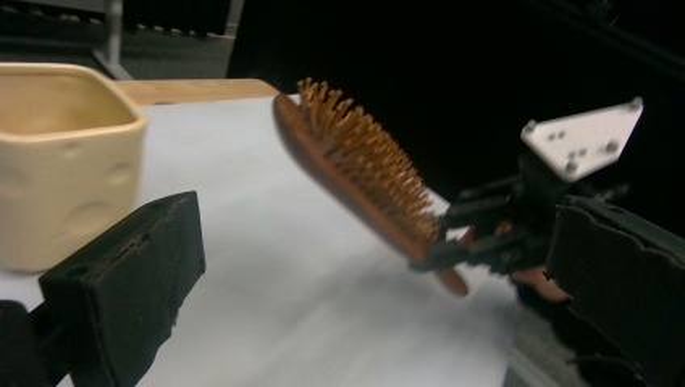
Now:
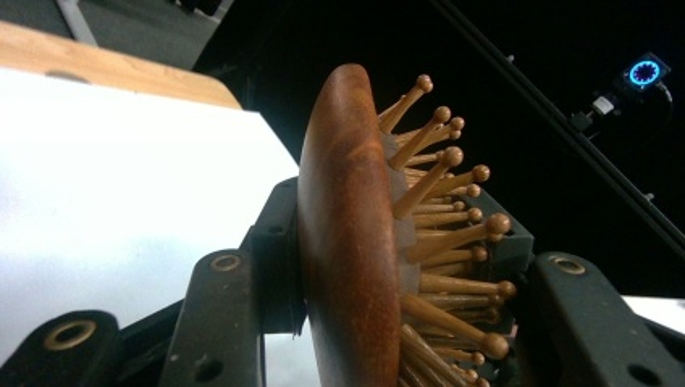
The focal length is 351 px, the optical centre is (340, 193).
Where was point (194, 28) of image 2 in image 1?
[212, 50]
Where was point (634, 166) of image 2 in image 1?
[668, 35]
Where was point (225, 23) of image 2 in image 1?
[240, 35]
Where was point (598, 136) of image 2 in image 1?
[619, 18]
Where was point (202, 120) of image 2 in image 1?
[260, 109]
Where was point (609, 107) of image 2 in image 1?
out of view
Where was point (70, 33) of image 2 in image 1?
hidden
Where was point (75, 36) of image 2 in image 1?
hidden
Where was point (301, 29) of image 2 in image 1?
[306, 17]
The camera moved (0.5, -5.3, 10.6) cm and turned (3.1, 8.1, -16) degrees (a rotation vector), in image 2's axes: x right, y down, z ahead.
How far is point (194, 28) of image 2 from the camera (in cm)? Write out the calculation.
Match in image 1: (212, 50)
Lens distortion: small
Without the rotation = (212, 50) rotated by (-3.1, -8.1, 16) degrees = (201, 27)
Parallax in x = 201 − 194 = 7 px, too small to triangulate
Estimated depth ≈ 205.5 cm
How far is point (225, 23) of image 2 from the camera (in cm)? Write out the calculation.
Match in image 1: (240, 35)
Lens distortion: small
Without the rotation = (240, 35) rotated by (-3.1, -8.1, 16) degrees = (235, 23)
Parallax in x = 235 − 225 = 10 px
Pixels from centre = 235 − 340 = -105 px
Depth = (focal length × move right − pixels from centre × move ahead) ÷ parallax = (351 × 0.5 − (-105) × 10.6) ÷ 10 = (175.5 − (-1113)) ÷ 10 = 1288.5 ÷ 10 = 128.8 cm
